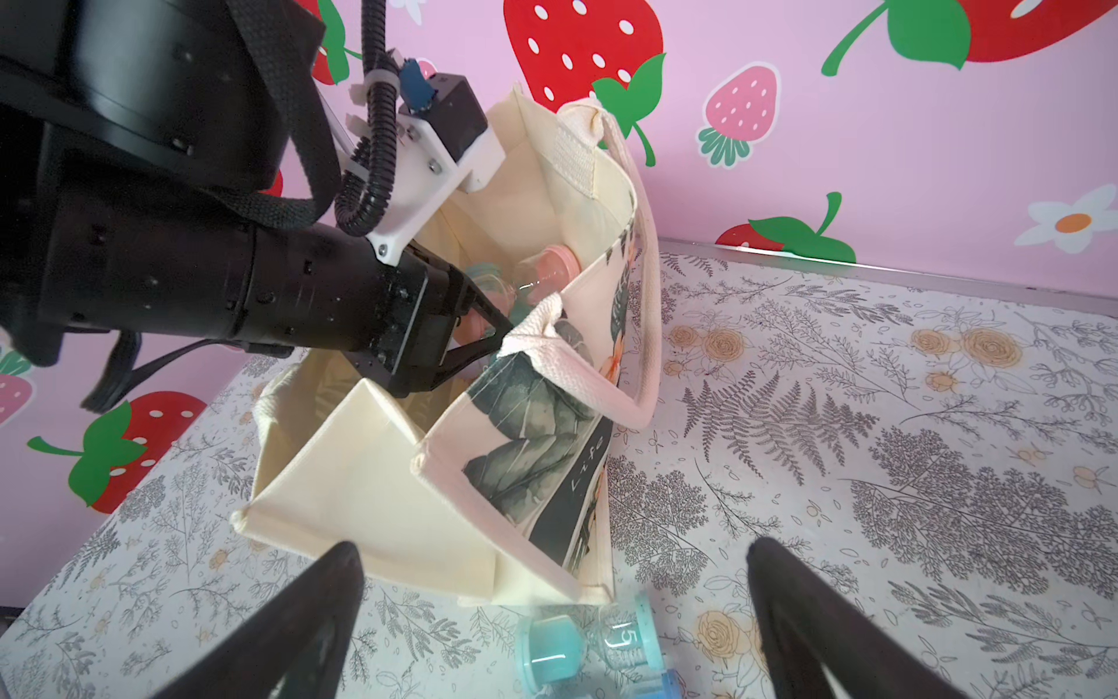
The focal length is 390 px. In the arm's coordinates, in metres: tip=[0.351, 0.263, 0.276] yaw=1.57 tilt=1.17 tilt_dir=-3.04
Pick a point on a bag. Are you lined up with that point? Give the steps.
Bag: at (460, 482)
Spot straight below the gripper: (633, 649)
Gap right in the image ≈ -0.046 m
Gap up in the image ≈ 0.036 m
Image right, in the arm's axes = (cos(yaw), sin(yaw)) = (cos(1.57), sin(1.57)) = (0.001, 1.000)
Image up, in the arm's axes = (-sin(yaw), cos(yaw)) = (-1.000, 0.001)
Move = gap right * image right + gap up * image up = -0.046 * (0.001, 1.000) + 0.036 * (-1.000, 0.001) = (-0.036, -0.046) m
Target = tip + move = (0.351, 0.263) + (-0.036, -0.046) = (0.315, 0.217) m
Length of the move = sqrt((-0.036)^2 + (-0.046)^2) = 0.058 m
Lined up (within 0.02 m)? 0.058 >= 0.02, so no
